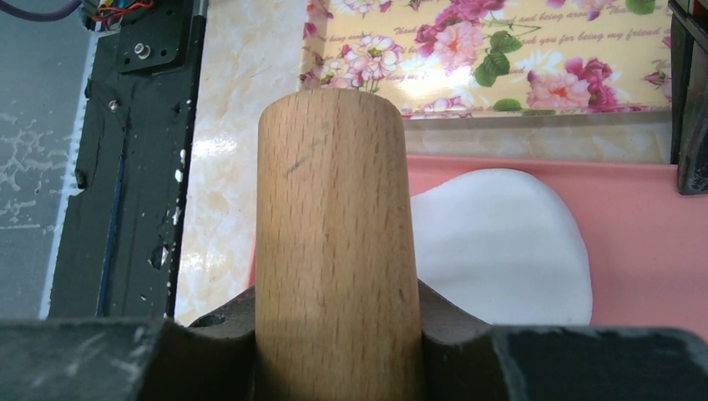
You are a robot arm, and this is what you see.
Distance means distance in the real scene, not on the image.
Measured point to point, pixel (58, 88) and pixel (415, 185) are 14 inches apart.
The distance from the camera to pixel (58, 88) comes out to 14 inches.
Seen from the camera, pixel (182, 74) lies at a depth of 12 inches.
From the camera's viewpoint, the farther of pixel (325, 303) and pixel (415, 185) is pixel (415, 185).
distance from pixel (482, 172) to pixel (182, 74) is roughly 10 inches
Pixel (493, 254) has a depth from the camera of 8 inches.
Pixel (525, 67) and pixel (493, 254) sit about 4 inches from each other.
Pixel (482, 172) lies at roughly 8 inches from the camera.
